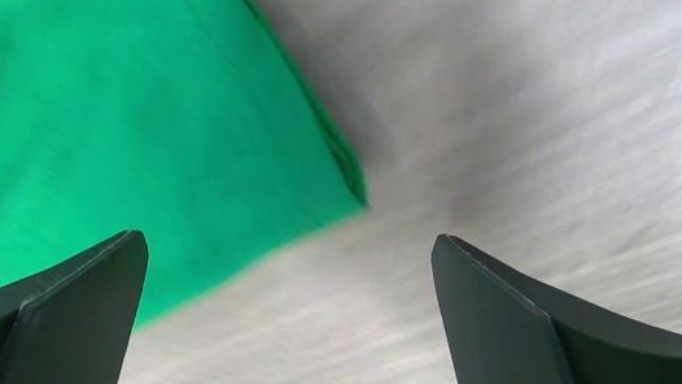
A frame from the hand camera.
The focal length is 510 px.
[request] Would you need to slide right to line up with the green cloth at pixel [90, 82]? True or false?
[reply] false
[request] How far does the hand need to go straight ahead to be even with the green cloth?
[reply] About 58 millimetres along the axis.
